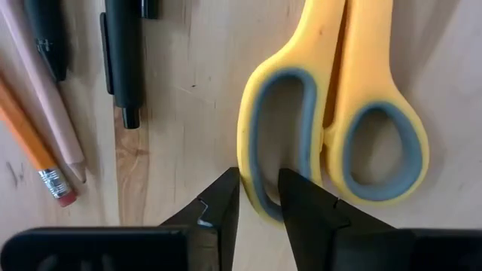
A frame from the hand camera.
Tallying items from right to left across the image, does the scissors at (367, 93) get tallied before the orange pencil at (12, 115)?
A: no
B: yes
B

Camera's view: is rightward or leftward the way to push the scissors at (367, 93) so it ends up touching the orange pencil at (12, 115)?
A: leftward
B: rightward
A

